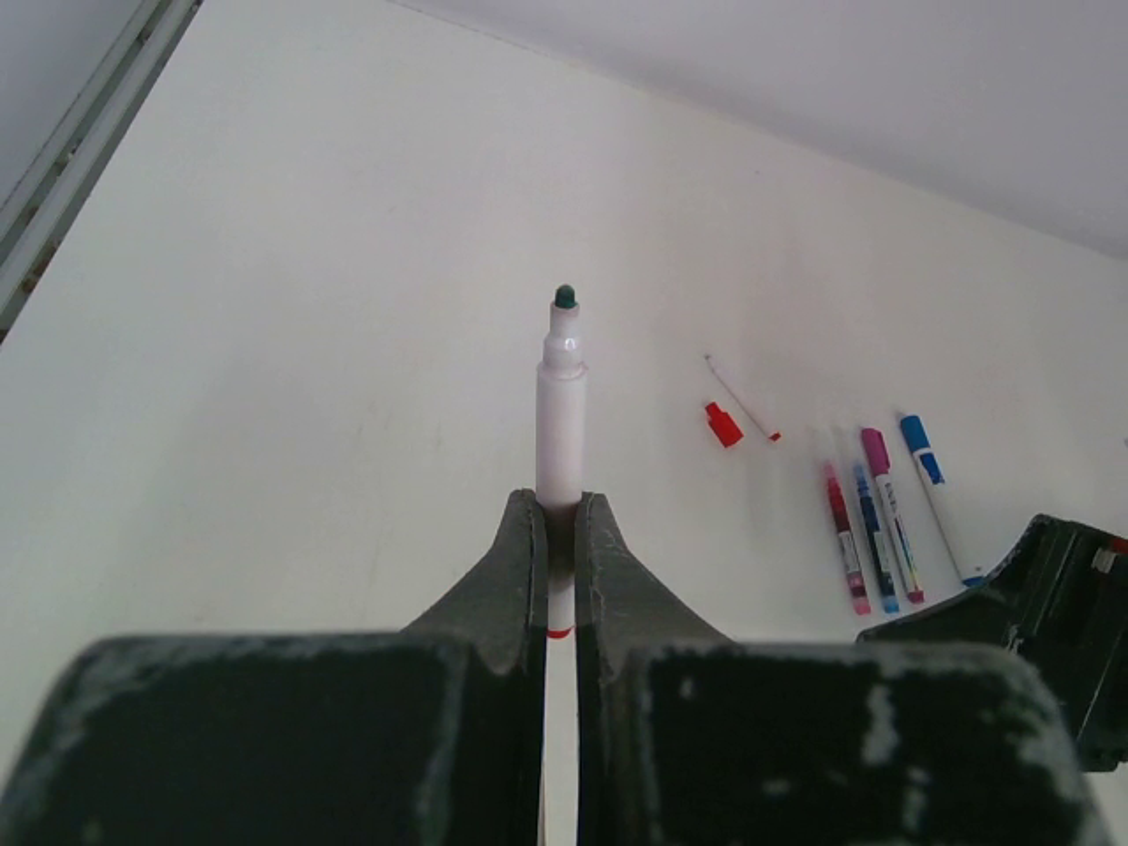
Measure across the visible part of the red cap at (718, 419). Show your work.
True size ≈ 3.5 cm
Endpoints: (707, 404), (735, 443)
Apparent size = √((735 - 707)² + (443 - 404)²) = 48 px
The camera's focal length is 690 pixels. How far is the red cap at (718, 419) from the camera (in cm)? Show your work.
Distance = focal length · true size / apparent size = 690 · 3.5 / 48 = 50.3 cm
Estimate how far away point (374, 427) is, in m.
0.427
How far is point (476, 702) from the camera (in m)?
0.044
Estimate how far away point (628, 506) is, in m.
0.458
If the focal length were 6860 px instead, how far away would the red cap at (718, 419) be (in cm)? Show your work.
Distance = focal length · true size / apparent size = 6860 · 3.5 / 48 = 500.2 cm
